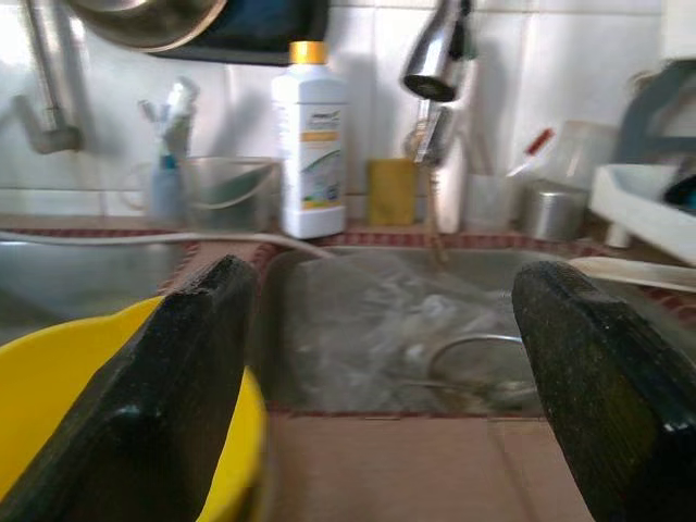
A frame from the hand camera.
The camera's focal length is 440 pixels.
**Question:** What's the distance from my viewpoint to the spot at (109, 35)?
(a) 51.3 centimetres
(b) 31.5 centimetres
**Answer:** a

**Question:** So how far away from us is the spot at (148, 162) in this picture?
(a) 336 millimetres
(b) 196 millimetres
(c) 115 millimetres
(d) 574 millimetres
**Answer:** d

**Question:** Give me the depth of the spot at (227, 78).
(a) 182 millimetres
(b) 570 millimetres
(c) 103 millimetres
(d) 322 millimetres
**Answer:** b

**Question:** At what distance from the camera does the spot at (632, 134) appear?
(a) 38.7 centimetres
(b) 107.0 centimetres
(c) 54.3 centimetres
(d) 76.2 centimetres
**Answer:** c

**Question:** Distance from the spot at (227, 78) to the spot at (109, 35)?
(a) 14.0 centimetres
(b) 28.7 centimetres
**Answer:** a

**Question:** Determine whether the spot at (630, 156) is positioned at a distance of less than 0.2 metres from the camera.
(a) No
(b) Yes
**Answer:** a

